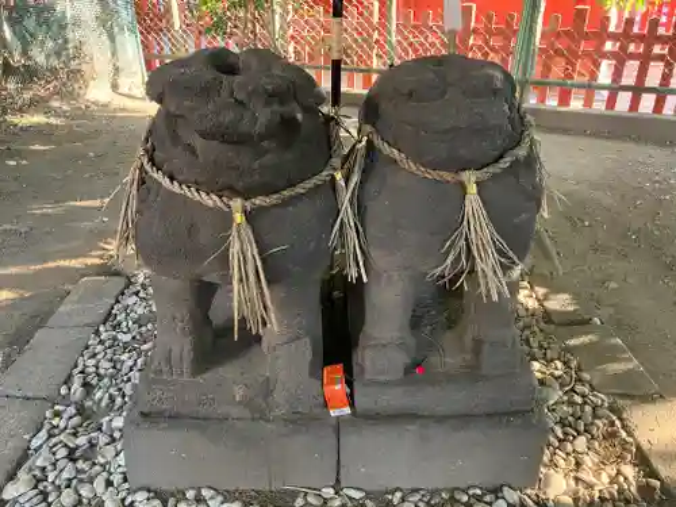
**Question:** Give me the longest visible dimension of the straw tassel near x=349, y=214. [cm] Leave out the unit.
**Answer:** 28.4

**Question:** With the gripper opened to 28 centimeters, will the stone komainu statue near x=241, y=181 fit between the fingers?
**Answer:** No.

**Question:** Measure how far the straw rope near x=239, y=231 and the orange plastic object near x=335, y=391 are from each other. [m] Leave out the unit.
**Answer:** 0.459

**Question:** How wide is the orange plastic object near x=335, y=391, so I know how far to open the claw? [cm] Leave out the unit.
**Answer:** 5.2

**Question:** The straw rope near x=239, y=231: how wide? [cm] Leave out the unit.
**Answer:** 43.8

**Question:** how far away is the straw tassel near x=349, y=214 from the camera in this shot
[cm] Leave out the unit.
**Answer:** 189.2

